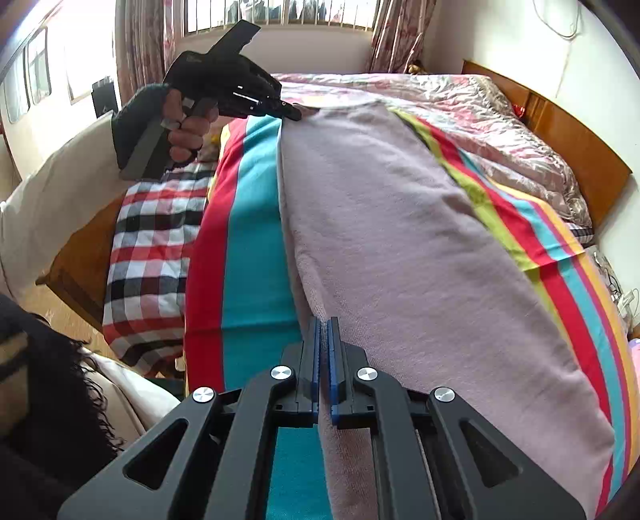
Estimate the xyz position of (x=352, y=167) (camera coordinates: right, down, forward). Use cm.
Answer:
(3.0, -9.6, 22.8)

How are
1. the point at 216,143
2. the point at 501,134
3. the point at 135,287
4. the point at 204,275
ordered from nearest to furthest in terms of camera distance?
the point at 204,275
the point at 135,287
the point at 216,143
the point at 501,134

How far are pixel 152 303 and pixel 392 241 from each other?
39.5cm

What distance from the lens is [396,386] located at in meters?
0.07

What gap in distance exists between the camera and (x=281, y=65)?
1402mm

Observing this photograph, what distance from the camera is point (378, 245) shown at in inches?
6.96

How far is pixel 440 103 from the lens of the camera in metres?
1.10

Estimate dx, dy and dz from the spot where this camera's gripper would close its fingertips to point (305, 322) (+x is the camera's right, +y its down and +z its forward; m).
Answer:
(-0.011, -0.002, 0.016)

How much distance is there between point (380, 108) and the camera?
0.996 feet

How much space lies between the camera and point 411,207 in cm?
19.9

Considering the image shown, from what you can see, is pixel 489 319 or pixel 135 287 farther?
pixel 135 287

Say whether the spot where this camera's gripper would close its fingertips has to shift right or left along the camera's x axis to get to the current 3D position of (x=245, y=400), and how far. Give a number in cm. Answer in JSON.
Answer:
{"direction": "left", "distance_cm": 2.4}

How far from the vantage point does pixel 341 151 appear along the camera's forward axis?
0.803ft

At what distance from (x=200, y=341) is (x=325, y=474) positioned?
118 mm

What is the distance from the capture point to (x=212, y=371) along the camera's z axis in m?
0.14

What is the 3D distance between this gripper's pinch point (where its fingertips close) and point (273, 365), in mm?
44

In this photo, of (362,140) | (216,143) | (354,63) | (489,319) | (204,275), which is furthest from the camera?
(354,63)

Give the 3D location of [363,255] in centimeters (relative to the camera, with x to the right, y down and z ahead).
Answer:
(2.9, -0.7, 17.1)

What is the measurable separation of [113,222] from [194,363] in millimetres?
492

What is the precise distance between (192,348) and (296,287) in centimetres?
8.6

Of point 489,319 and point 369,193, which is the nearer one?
point 489,319

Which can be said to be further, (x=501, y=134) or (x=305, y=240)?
(x=501, y=134)

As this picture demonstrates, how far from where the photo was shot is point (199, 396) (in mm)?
61

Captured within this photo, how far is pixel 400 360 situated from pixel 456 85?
1.73 metres

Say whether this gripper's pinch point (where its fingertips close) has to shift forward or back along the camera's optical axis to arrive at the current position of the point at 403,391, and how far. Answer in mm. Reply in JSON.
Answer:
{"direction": "back", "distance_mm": 62}

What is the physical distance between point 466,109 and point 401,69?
0.79 m

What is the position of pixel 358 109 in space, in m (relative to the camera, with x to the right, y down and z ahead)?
(0.052, -0.224, 0.303)
